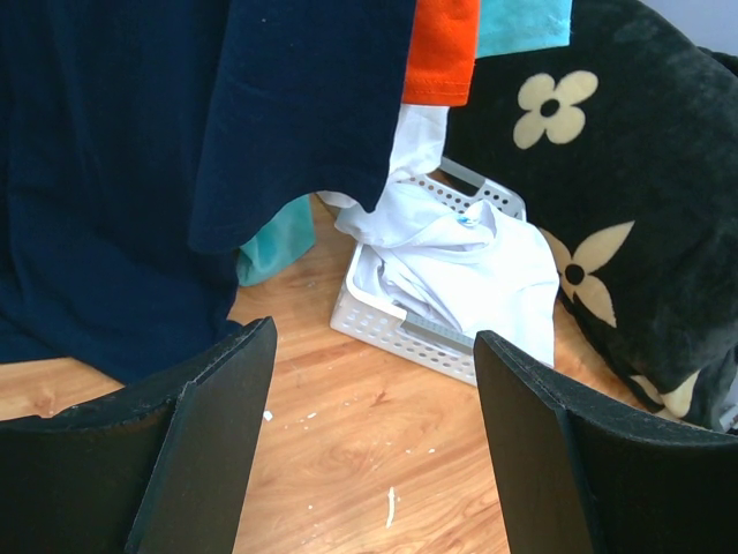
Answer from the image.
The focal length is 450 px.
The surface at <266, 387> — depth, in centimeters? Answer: About 14.0 centimetres
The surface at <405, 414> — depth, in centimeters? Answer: About 45.8 centimetres
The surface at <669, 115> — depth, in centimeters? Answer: About 51.4 centimetres
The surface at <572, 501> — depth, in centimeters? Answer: About 7.5 centimetres
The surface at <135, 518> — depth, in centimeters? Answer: About 6.9 centimetres
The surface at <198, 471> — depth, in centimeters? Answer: About 8.9 centimetres
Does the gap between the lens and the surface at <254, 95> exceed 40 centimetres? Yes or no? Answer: No
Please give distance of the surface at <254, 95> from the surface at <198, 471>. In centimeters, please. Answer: About 17.8 centimetres
